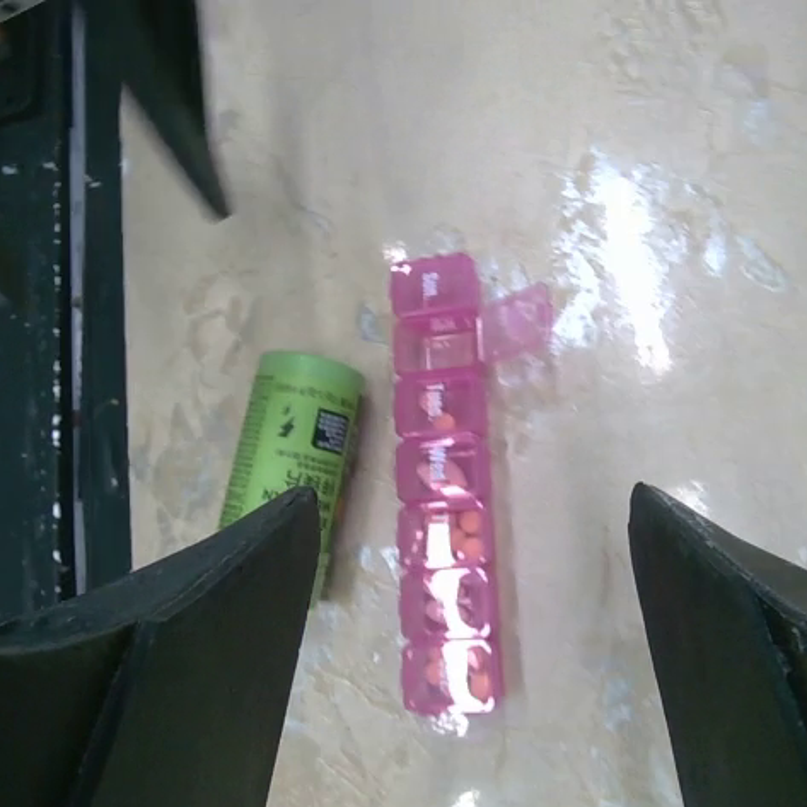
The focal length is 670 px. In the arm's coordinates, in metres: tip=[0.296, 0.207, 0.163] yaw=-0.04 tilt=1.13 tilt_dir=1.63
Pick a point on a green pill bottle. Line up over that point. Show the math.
Green pill bottle: at (299, 434)
Where the gripper would land: (546, 542)
Error right in the picture ~ -0.098 m
Error up in the picture ~ 0.042 m
Picture right, in the arm's axes = (cos(yaw), sin(yaw)) = (cos(-0.04), sin(-0.04)) = (0.999, -0.040)
Picture up, in the arm's axes = (-sin(yaw), cos(yaw)) = (0.040, 0.999)
Move = error right * picture right + error up * picture up = -0.098 * (0.999, -0.040) + 0.042 * (0.040, 0.999) = (-0.096, 0.046) m
New position = tip + move = (0.296, 0.207) + (-0.096, 0.046) = (0.200, 0.253) m
Distance to move = sqrt((-0.096)**2 + 0.046**2) = 0.106 m
Lined up before moving (within 0.02 m)? 0.106 >= 0.02, so no
